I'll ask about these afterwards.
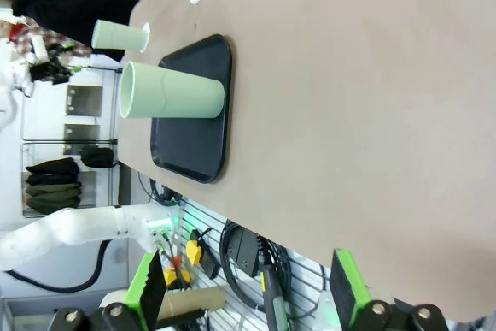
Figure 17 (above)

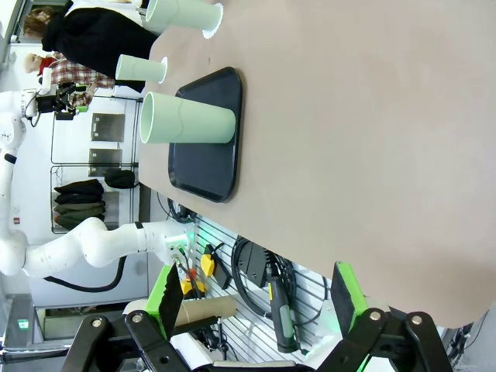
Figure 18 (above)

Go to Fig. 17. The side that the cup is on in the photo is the left.
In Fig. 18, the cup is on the left.
